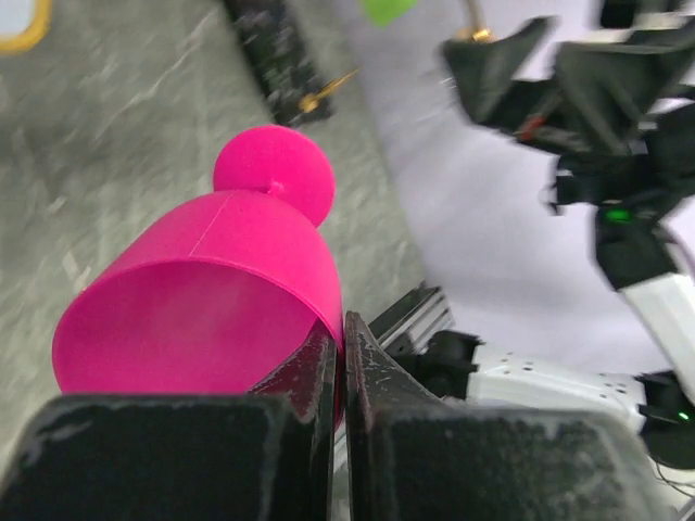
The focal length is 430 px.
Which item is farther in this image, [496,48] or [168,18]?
[168,18]

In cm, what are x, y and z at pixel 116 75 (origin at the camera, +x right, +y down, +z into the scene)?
(-22.2, -18.2, 40.6)

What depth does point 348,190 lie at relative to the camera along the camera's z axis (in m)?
0.695

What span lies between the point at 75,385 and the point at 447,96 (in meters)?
0.781

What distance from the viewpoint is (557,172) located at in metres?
0.367

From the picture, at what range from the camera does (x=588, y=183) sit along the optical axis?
0.360 meters

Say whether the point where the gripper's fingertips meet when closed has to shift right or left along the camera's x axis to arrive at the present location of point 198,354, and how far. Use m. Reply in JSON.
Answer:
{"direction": "left", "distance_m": 0.057}

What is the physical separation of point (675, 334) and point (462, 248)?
454mm

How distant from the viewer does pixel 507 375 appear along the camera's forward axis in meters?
0.530

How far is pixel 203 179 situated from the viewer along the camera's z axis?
464 mm

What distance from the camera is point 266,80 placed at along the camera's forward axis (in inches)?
22.03

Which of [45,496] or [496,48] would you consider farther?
[496,48]

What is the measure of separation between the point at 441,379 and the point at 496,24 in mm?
583

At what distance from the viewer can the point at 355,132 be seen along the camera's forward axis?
0.754 m

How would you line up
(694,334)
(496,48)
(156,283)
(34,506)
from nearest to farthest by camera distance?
(34,506) → (156,283) → (496,48) → (694,334)

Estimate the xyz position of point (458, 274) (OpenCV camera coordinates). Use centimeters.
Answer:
(22.6, 2.1, 85.7)

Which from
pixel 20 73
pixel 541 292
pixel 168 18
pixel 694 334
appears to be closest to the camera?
pixel 20 73

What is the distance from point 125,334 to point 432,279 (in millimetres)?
791

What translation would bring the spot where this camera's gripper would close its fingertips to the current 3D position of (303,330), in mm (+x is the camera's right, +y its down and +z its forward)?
(-18, 7, 17)

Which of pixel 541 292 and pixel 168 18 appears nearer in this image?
pixel 168 18

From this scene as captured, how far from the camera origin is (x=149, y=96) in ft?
1.413

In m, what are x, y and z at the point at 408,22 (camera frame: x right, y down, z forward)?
(0.114, -0.442, 0.772)

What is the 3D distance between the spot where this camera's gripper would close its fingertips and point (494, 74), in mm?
267

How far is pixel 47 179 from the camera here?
0.339 m

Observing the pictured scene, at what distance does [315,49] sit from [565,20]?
1.296ft

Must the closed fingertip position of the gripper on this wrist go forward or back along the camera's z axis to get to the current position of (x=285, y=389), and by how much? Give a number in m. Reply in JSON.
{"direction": "back", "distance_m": 0.060}

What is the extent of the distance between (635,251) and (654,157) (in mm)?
82
